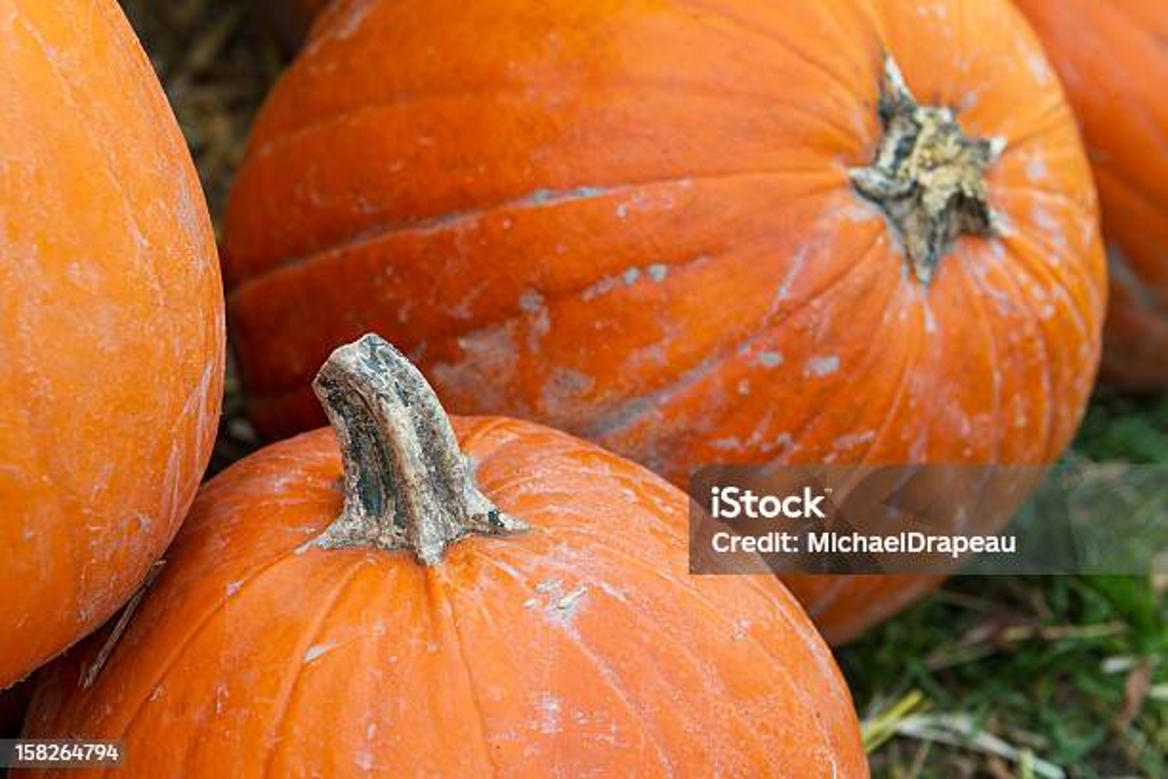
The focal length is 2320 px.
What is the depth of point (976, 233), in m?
0.864
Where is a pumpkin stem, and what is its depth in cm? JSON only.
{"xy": [397, 459], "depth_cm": 69.5}
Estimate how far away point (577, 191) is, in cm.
81.5
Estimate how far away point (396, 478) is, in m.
0.698
